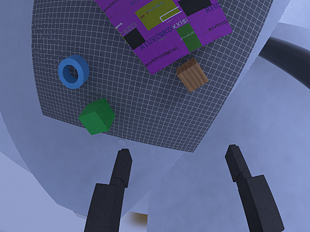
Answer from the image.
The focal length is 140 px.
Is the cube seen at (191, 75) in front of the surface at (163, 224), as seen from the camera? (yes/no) Yes.
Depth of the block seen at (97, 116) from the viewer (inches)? Around 8.4 inches.
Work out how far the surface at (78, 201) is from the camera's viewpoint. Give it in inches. Around 28.6 inches.
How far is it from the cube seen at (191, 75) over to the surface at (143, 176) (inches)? Around 12.9 inches.
